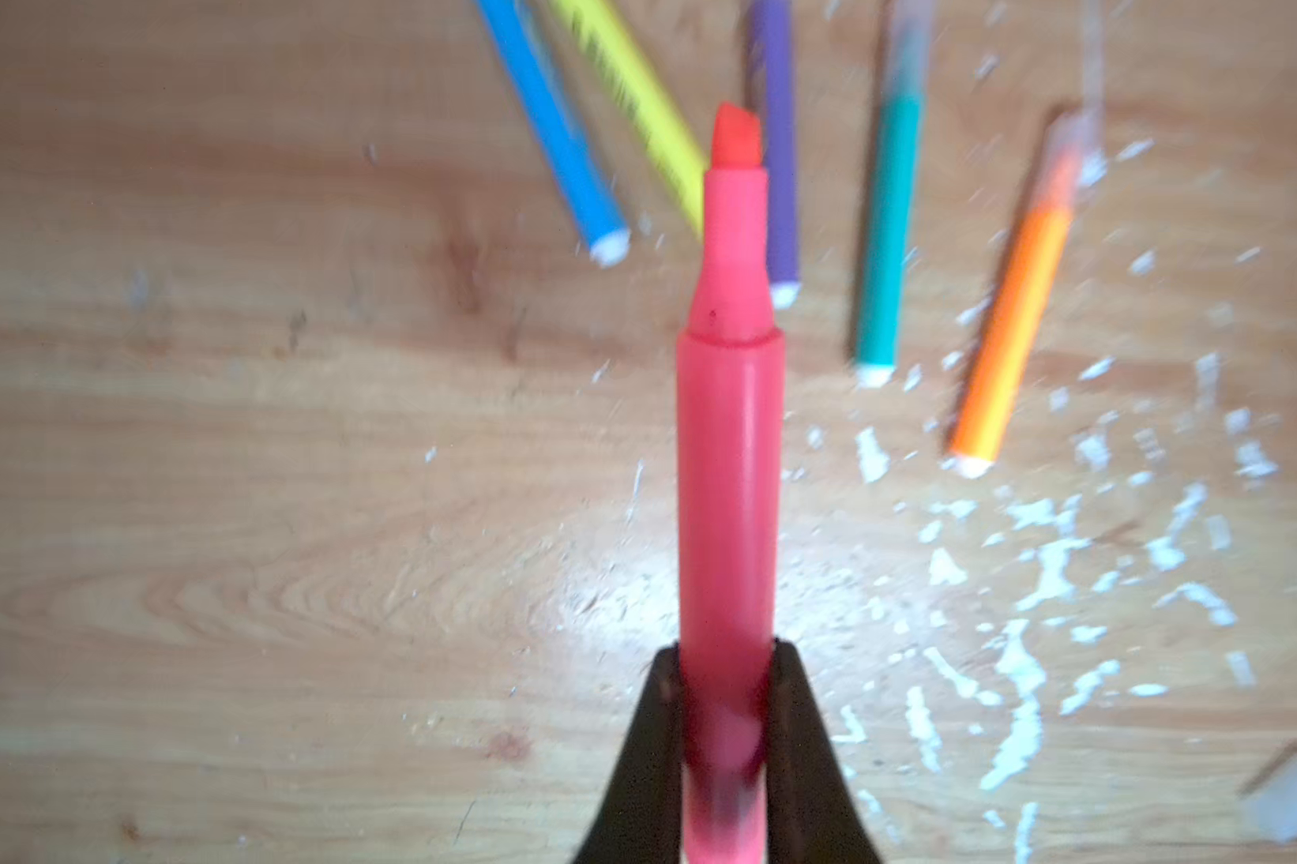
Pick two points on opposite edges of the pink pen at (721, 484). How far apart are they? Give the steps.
True span ≈ 1.4 cm
Endpoints: (678, 484), (779, 484)
Span in the image = 779 − 678 = 101 px
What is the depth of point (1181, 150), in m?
0.220
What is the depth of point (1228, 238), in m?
0.225
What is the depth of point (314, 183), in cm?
18.1
